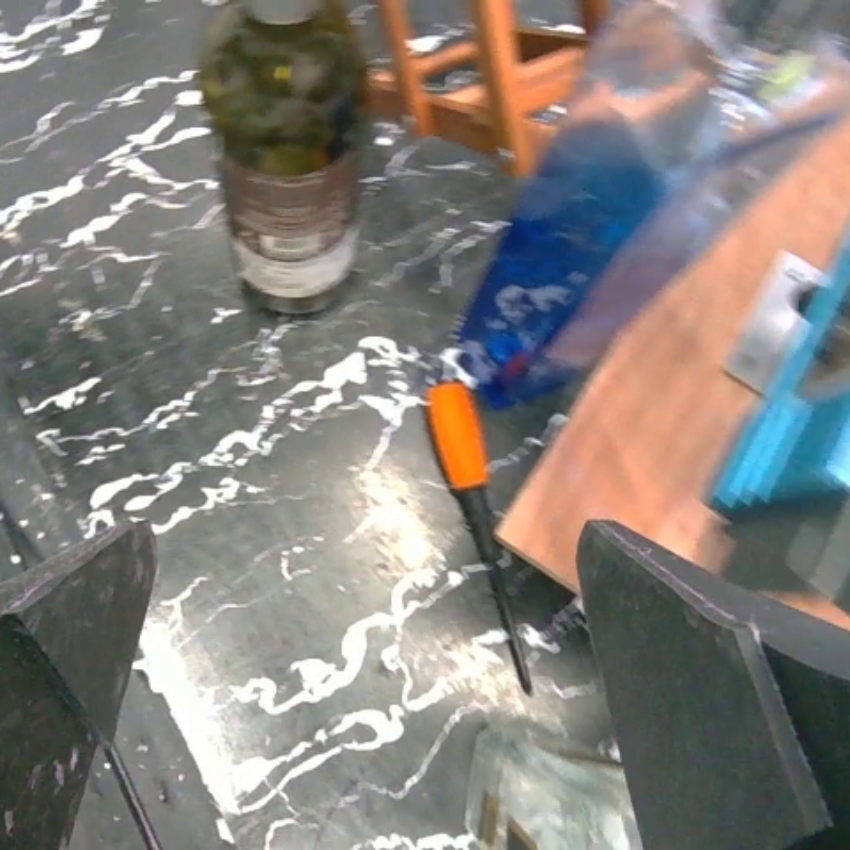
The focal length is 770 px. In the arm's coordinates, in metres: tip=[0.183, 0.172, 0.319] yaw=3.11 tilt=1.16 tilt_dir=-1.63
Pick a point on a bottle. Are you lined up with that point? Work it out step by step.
Bottle: pixel (282, 57)
Going straight down, the gripper lands at: (326, 613)
Offset right in the image ≈ -0.024 m
Offset up in the image ≈ 0.199 m
Image right, in the arm's axes = (cos(yaw), sin(yaw)) = (cos(3.11), sin(3.11)) = (-1.000, 0.032)
Image up, in the arm's axes = (-sin(yaw), cos(yaw)) = (-0.032, -1.000)
Move = offset right × image right + offset up × image up = -0.024 × (-1.000, 0.032) + 0.199 × (-0.032, -1.000) = (0.018, -0.200) m
Target = tip + move = (0.183, 0.172) + (0.018, -0.200) = (0.201, -0.028) m
Distance to move = √(0.018² + (-0.200)²) = 0.201 m
Lined up (within 0.02 m)? 0.201 ≥ 0.02, so no
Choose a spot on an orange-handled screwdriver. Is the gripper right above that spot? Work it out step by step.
Orange-handled screwdriver: pixel (448, 411)
Going straight down, the gripper lands at: (326, 613)
Offset right in the image ≈ 0.069 m
Offset up in the image ≈ 0.114 m
Image right, in the arm's axes = (cos(yaw), sin(yaw)) = (cos(3.11), sin(3.11)) = (-1.000, 0.032)
Image up, in the arm's axes = (-sin(yaw), cos(yaw)) = (-0.032, -1.000)
Move = offset right × image right + offset up × image up = 0.069 × (-1.000, 0.032) + 0.114 × (-0.032, -1.000) = (-0.073, -0.112) m
Target = tip + move = (0.183, 0.172) + (-0.073, -0.112) = (0.110, 0.060) m
Distance to move = √((-0.073)² + (-0.112)²) = 0.134 m
Lined up (within 0.02 m)? 0.134 ≥ 0.02, so no
